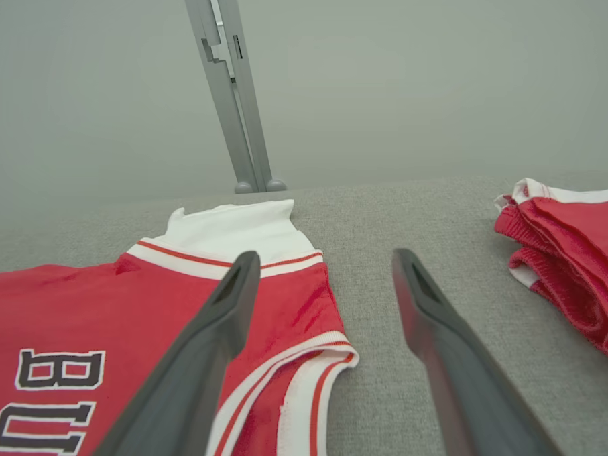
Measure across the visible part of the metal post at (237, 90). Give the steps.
True size: about 7.8 cm
Endpoints: (212, 97), (253, 86)
Size in pixels = sqrt((253 - 212)^2 + (97 - 86)^2) = 42 px
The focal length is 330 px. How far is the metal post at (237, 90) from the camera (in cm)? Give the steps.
Distance = focal length * true size / size in pixels = 330 * 7.8 / 42 = 61.3 cm
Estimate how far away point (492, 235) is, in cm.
26.8
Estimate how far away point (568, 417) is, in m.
0.154
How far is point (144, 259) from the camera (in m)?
0.251
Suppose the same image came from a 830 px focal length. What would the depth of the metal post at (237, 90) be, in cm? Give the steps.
Distance = focal length * true size / size in pixels = 830 * 7.8 / 42 = 154.1 cm
